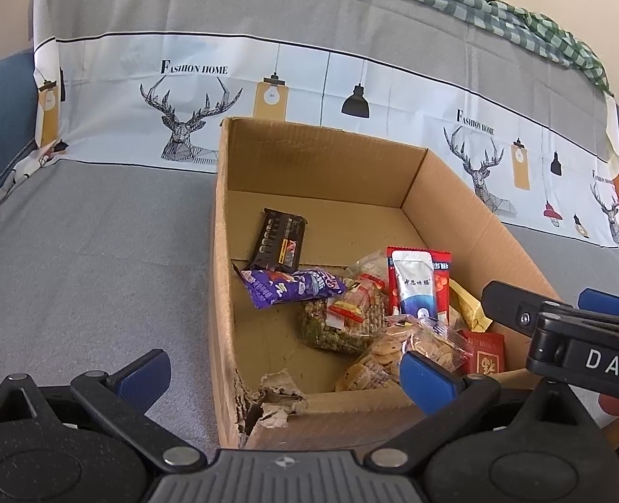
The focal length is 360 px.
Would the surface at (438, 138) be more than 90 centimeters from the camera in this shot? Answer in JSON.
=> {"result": false}
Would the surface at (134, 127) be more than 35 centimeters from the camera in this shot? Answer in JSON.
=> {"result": true}
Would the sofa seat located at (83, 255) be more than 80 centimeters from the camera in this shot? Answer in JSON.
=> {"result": false}
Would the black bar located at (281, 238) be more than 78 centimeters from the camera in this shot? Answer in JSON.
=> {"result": false}
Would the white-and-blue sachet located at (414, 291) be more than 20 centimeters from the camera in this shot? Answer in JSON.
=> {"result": true}
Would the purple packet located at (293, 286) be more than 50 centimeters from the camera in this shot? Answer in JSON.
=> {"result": false}
